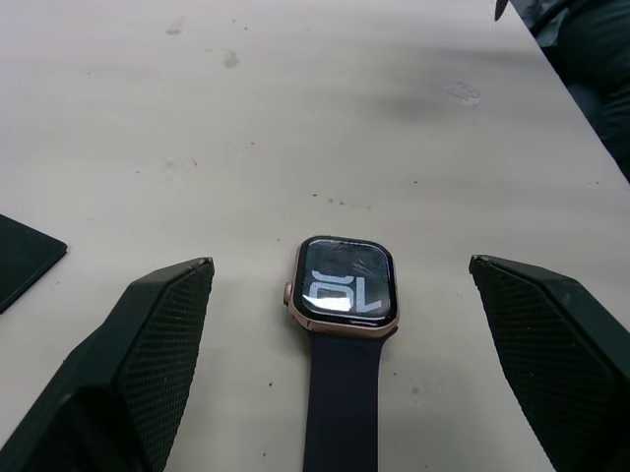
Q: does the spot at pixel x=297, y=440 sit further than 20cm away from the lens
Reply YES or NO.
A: NO.
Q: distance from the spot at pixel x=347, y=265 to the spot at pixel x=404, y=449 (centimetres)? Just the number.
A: 5.4
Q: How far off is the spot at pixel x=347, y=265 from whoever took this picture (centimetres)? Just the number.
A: 12.4
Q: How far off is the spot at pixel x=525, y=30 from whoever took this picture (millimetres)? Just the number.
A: 290
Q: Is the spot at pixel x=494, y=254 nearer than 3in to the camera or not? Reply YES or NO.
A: NO.
